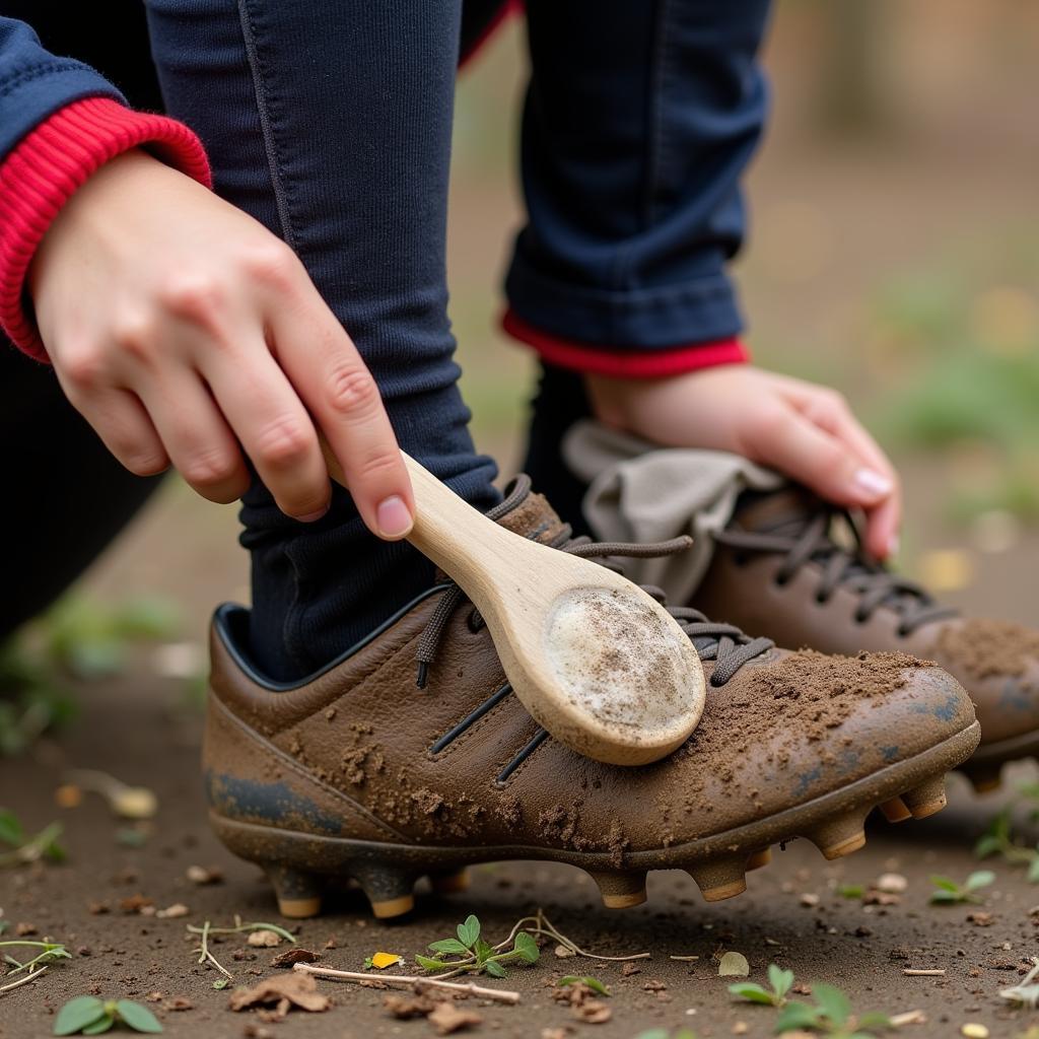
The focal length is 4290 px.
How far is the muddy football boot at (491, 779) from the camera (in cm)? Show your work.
Edges: (202, 760), (978, 726)
Actual span ≈ 24.6 cm
Span in the image = √((978 − 202)² + (760 − 726)²) = 777 px
Depth = focal length × actual span ÷ span in the image = 4290 × 24.6 ÷ 777 = 135.8 cm
